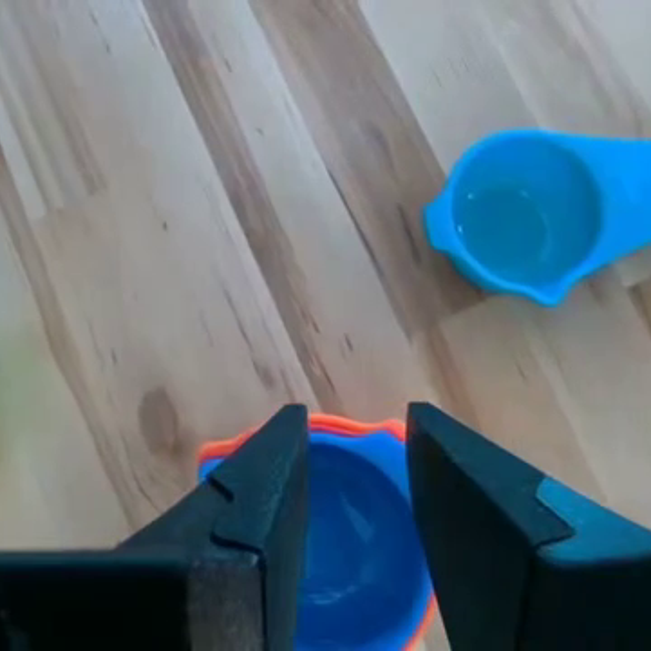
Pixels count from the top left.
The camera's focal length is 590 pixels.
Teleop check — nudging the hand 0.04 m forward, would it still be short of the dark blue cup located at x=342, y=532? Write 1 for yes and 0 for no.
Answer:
1
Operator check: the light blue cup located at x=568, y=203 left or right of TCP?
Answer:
right
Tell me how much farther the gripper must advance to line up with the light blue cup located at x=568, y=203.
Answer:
about 0.130 m
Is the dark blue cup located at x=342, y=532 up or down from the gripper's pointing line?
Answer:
down
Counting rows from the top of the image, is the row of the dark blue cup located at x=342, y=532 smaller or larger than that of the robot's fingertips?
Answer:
larger
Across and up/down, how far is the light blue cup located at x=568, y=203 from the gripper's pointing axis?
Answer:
right by 0.089 m; up by 0.022 m
